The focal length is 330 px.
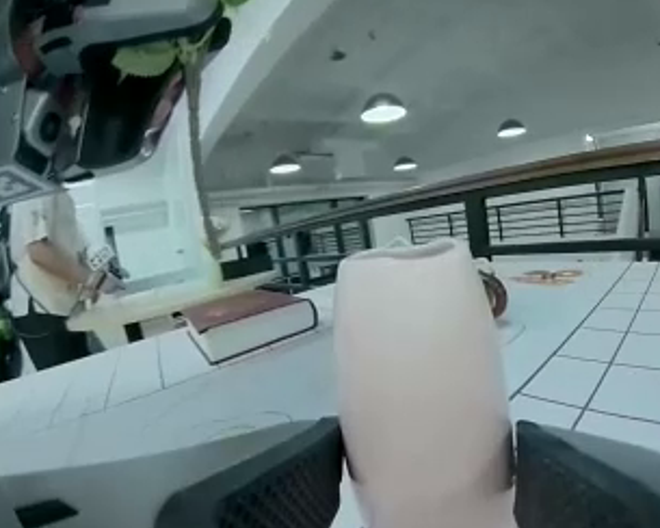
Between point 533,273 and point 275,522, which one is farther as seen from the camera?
point 533,273

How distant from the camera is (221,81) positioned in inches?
100.18

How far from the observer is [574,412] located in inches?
6.09

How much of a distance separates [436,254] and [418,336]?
2.3cm

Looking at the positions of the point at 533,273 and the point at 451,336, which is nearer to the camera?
the point at 451,336

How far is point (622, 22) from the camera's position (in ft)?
7.310

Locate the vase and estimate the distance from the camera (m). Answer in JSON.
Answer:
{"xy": [425, 412], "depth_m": 0.081}

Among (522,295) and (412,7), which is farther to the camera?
(412,7)

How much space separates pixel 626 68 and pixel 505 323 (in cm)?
535.2

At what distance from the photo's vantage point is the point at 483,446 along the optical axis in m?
0.080

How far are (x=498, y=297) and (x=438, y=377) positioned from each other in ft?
0.859

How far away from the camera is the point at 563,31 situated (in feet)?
8.687

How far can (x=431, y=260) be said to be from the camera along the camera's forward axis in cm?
8.5

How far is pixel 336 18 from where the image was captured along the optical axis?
2.886 m

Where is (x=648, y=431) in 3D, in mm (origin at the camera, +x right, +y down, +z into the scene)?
(165, 97, 112)

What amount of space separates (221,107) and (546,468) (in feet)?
10.312

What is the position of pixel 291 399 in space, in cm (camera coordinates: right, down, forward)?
(-3.7, 11.6, 28.2)

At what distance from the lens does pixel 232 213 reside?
242.29 inches
